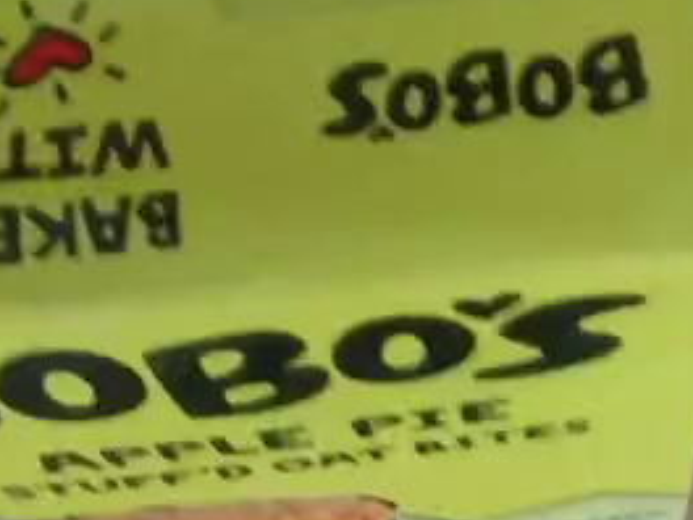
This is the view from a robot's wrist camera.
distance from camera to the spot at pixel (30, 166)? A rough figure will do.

19 cm or so.

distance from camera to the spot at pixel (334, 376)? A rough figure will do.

20 cm or so.

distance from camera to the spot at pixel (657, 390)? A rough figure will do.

22 cm or so.

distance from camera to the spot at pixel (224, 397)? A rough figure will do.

21 cm or so.

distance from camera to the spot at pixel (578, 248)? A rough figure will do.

18 cm or so.

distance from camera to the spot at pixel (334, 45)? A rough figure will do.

19 cm or so.

